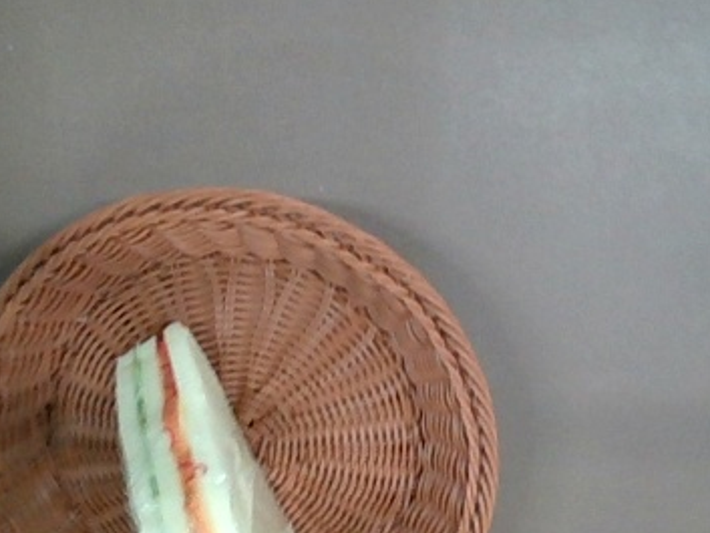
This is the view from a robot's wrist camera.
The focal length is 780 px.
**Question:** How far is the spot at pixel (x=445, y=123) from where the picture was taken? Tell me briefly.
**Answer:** Roughly 432 millimetres.

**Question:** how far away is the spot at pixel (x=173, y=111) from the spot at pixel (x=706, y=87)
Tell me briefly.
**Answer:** About 285 millimetres, straight-line.

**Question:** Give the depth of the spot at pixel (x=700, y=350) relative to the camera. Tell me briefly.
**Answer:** Around 448 millimetres.

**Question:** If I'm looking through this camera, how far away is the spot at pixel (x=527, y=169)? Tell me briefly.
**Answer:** Somewhere near 435 millimetres.

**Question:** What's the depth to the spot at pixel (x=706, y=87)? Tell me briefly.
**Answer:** Roughly 428 millimetres.

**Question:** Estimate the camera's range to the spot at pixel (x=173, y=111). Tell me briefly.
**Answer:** 432 millimetres, roughly.

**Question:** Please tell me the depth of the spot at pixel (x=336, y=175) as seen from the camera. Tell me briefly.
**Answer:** 436 millimetres, roughly.

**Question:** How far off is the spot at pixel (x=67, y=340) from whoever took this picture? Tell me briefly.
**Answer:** 439 millimetres, roughly.

